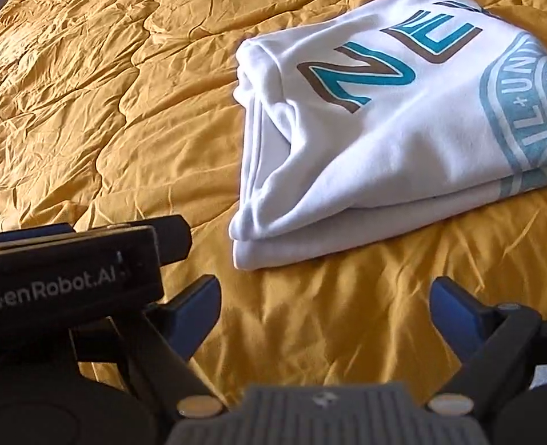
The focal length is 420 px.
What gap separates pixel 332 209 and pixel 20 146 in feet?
1.62

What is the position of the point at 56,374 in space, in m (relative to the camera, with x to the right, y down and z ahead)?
(-0.039, 0.027, 0.065)

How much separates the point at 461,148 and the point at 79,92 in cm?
54.6

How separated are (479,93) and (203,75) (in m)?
0.31

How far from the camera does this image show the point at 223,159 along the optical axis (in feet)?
1.12

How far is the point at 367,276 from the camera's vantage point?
0.773 feet

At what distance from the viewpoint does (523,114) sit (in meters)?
0.21

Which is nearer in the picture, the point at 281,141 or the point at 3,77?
the point at 281,141

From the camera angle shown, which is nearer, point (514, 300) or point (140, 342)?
point (140, 342)

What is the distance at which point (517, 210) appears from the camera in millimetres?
218

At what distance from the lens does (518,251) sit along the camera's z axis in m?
0.21

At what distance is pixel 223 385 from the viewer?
9.21 inches

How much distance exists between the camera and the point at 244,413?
5.8 centimetres

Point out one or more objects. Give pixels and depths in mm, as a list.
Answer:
- quilt [160,25]: 609 mm

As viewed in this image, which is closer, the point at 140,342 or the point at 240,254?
the point at 140,342

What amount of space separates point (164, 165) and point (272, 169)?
0.403ft

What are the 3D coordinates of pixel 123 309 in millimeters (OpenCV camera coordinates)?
(-36, 21, 97)

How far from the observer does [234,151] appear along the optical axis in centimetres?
34.7
